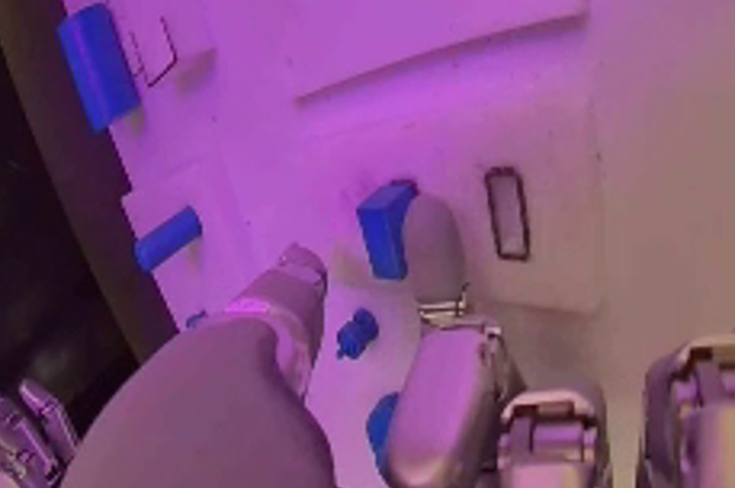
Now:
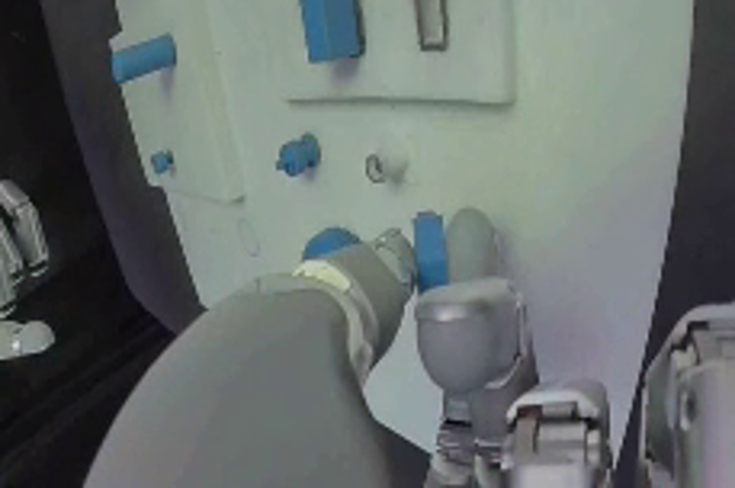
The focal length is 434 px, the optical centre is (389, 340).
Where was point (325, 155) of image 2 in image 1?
[387, 335]
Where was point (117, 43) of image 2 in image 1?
[134, 210]
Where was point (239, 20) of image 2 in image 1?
[271, 198]
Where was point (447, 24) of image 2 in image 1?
[529, 235]
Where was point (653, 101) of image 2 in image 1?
out of view
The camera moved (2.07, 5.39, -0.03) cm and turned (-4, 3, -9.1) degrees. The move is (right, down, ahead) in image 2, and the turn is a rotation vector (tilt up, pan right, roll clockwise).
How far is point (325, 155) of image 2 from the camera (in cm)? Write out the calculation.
Same point in image 1: (387, 335)
Lens distortion: too large to triangulate
Depth by eye: about 19.9 cm
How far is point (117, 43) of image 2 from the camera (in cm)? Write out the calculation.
Same point in image 1: (134, 210)
Lens distortion: too large to triangulate
Depth by eye: about 27.0 cm
